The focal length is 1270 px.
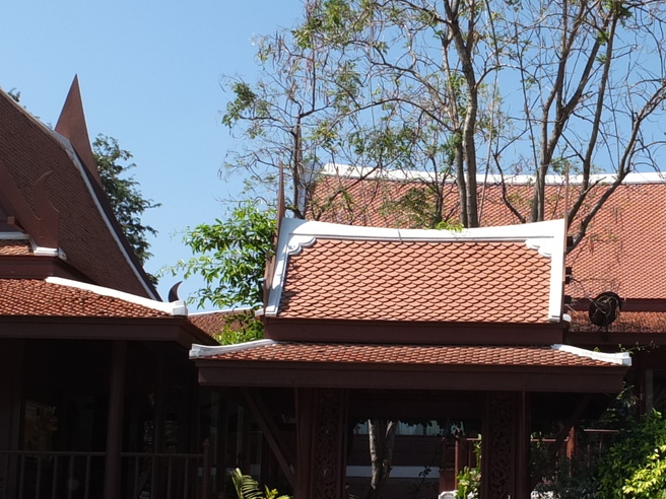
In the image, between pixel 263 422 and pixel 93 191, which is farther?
pixel 93 191

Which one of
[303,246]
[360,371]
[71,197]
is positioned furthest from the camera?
[71,197]

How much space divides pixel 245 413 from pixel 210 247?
10.2 feet

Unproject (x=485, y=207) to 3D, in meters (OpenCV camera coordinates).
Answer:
(2.82, -0.78, 23.41)

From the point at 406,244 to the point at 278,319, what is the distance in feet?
6.78

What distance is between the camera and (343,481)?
1306cm

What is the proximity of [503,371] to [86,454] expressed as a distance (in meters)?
5.05

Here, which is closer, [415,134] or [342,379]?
[342,379]

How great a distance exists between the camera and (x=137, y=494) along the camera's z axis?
15116 mm

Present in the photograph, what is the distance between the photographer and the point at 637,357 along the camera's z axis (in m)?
18.1

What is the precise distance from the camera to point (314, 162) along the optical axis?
21.5m

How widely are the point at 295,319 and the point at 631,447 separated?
3825 millimetres

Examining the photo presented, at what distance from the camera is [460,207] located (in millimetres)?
21660

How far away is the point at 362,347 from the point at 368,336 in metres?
0.24

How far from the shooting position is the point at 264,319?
13.9m

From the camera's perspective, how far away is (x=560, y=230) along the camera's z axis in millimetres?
14513

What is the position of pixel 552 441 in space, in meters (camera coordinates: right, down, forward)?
(2.76, 2.42, 15.69)

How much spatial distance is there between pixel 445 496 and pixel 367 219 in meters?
7.24

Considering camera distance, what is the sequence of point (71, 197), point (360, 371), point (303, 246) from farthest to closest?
point (71, 197)
point (303, 246)
point (360, 371)

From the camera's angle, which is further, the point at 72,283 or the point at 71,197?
the point at 71,197

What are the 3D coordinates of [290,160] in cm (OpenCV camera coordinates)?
(-67, -146, 2144)

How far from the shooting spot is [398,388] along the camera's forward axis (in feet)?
41.9

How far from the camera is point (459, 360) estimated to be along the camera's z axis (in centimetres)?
1262
